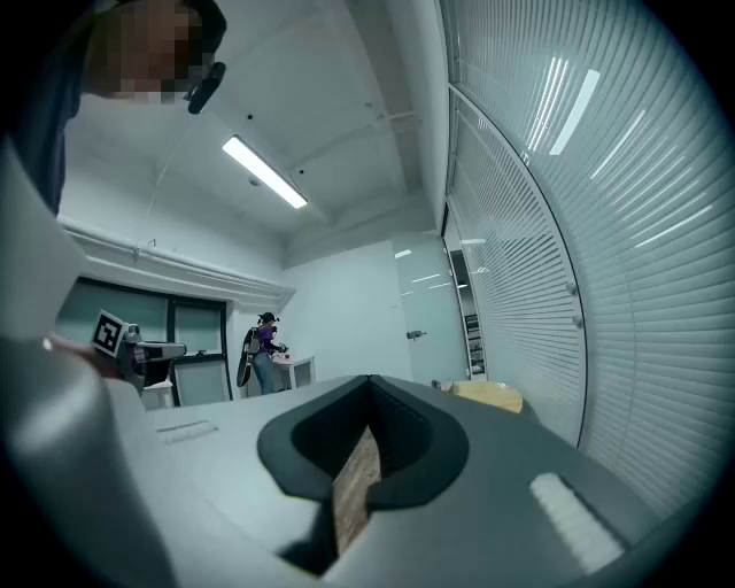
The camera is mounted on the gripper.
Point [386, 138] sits 1.68m from the camera.
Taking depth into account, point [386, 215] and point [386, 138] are 1.32m apart.
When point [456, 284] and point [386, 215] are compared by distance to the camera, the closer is point [456, 284].
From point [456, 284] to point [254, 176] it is 2.91m.
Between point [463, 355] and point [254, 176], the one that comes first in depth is point [254, 176].
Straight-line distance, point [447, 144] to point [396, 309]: 2.09m.
